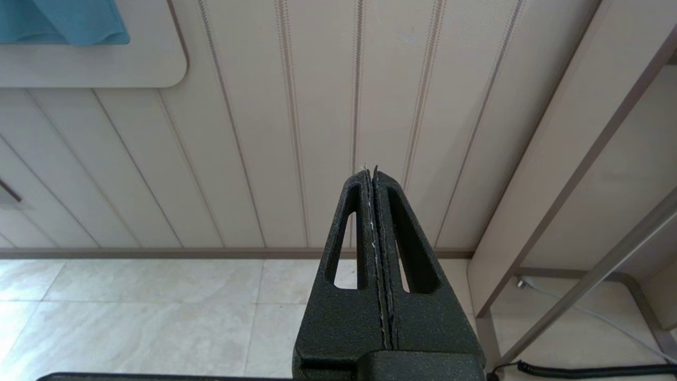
How far back from the lens is the spot at pixel (31,333)? Round it. Write numbers in words.

eighty-six centimetres

How far back from the lens is the spot at pixel (561,153)? Round it. Write numbers in words.

fifty-seven centimetres

How far back from the lens is the spot at pixel (356,40)? Round it. Write numbers in words.

fifty-seven centimetres

How far back from the lens is the spot at pixel (155,135)? Round it. Write numbers in words.

seventy centimetres

How far back from the lens is the spot at pixel (499,98)? Round it. Write numbers in words.

sixty-four centimetres

How far back from the lens is the spot at pixel (49,175)? Round it. Write numbers in words.

seventy-eight centimetres

